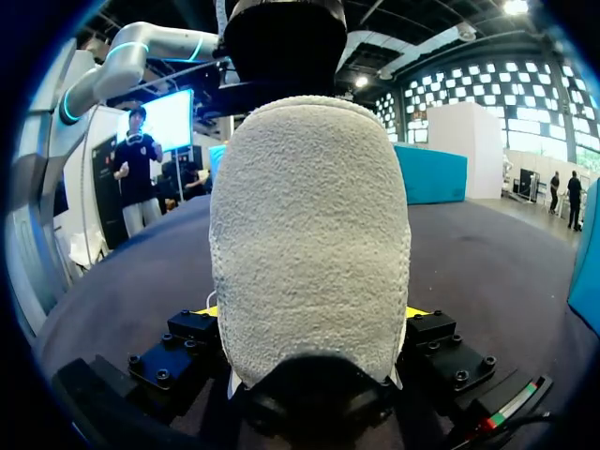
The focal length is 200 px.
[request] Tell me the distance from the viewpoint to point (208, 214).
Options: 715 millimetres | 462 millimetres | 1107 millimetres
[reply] 462 millimetres
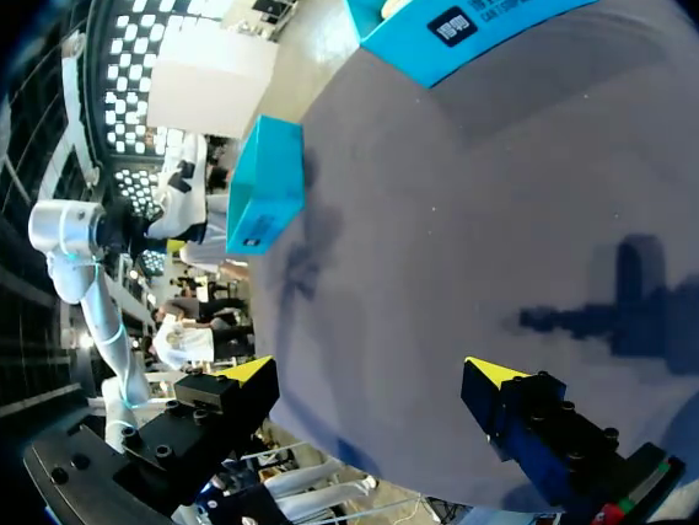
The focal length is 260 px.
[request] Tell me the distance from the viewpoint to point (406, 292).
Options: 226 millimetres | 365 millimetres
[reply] 365 millimetres
